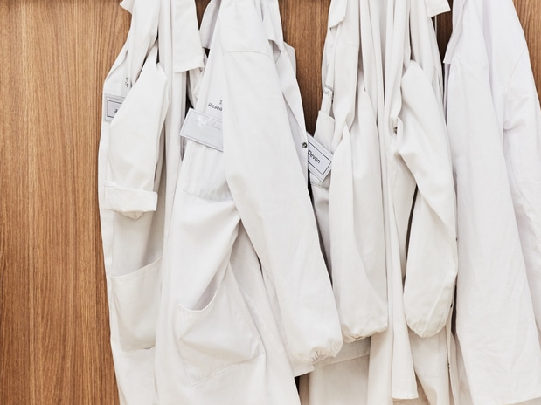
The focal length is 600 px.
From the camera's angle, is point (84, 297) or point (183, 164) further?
point (84, 297)

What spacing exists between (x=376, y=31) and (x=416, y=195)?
335mm

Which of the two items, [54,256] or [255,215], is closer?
[255,215]

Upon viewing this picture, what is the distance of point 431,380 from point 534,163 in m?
0.47

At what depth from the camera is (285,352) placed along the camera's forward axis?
1.17 m

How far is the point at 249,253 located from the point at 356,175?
25 cm

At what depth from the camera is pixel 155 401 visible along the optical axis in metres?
1.17

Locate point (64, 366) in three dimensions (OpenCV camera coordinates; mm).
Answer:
(-453, 356, 1341)

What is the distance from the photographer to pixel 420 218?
116 centimetres

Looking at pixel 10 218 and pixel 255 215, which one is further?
pixel 10 218

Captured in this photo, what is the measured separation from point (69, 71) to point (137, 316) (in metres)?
0.55

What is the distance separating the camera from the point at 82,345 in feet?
4.40

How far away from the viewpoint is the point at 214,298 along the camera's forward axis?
113 centimetres

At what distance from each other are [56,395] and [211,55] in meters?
0.81

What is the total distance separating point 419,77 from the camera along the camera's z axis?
1151 millimetres

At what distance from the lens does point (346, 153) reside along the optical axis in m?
1.15

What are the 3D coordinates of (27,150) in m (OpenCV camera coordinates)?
(-0.53, -0.11, 1.30)

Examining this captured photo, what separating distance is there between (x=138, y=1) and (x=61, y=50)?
22cm

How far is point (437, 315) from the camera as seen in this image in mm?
1170

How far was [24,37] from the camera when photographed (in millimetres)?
1274

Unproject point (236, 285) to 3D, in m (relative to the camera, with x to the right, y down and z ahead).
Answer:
(-0.07, 0.16, 1.16)
